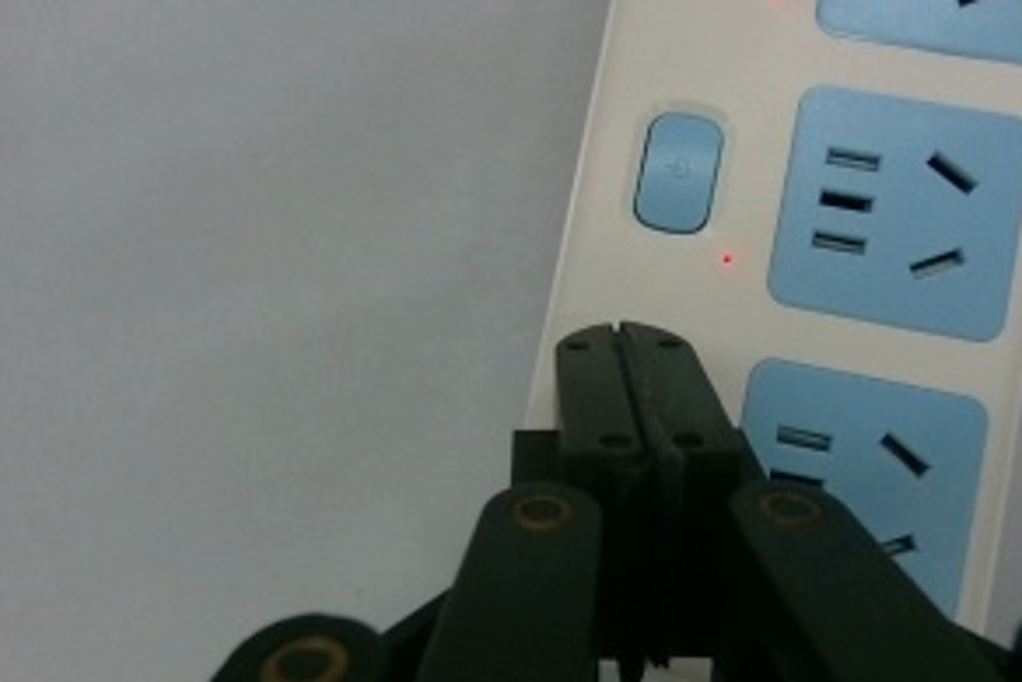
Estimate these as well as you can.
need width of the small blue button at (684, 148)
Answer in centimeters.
1.2 cm
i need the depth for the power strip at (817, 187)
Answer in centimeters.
11.4 cm
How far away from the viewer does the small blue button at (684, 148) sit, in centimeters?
11.6 cm
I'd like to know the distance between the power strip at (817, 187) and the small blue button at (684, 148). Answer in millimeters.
21 mm
